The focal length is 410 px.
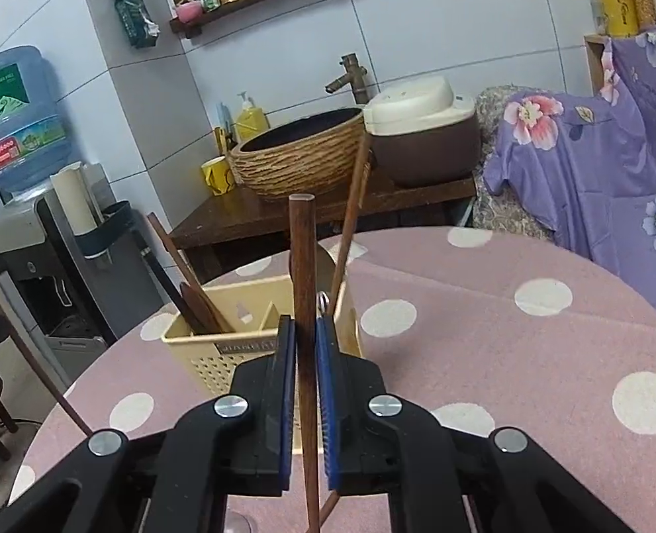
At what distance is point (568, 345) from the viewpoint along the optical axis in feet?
1.145

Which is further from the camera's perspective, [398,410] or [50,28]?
[50,28]

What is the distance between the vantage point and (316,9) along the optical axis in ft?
3.421

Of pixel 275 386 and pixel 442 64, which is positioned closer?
pixel 275 386

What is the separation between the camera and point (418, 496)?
0.054 m

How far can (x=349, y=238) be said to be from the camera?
28.1cm

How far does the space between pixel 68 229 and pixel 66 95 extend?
403mm

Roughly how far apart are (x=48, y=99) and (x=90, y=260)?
0.466 metres

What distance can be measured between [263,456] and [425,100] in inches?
29.63

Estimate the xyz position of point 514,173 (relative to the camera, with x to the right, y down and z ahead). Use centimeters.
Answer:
(36.5, -17.1, 71.7)

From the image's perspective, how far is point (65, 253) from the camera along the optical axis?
0.872 metres

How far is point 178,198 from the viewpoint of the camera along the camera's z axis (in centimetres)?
110.9

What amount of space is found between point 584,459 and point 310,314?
27.9cm

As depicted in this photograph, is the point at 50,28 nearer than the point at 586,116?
No

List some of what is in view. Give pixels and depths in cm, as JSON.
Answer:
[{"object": "basket", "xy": [212, 359], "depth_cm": 29.1}]

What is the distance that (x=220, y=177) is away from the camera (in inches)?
47.63

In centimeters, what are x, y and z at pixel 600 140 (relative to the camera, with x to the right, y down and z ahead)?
(55.9, -23.7, 66.0)

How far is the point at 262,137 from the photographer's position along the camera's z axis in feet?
3.646
